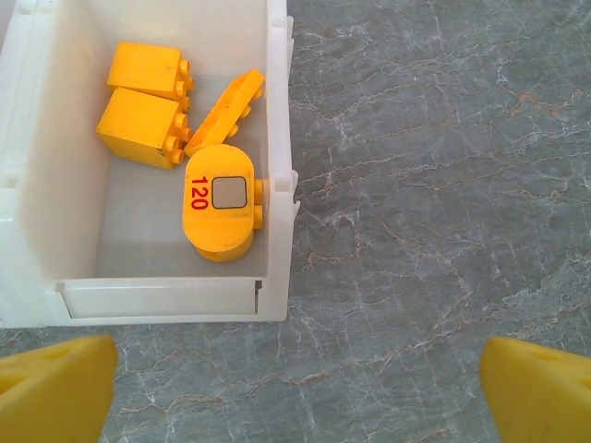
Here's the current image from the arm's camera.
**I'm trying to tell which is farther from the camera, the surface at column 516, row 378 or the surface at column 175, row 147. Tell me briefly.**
My answer is the surface at column 175, row 147.

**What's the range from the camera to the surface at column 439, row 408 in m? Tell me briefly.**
Roughly 0.210 meters.

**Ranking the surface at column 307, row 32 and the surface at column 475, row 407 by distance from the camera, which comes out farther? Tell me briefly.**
the surface at column 307, row 32

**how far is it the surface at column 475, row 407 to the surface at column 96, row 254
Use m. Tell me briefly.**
It's about 0.242 meters.

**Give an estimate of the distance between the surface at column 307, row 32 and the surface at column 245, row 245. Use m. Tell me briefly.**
About 0.182 meters apart.

